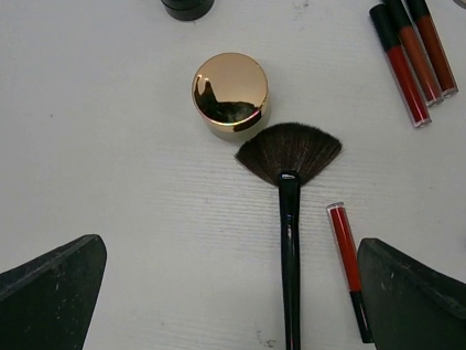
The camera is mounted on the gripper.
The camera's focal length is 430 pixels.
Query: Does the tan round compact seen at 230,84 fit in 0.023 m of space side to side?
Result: Nope
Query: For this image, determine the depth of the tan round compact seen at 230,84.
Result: 0.305 m
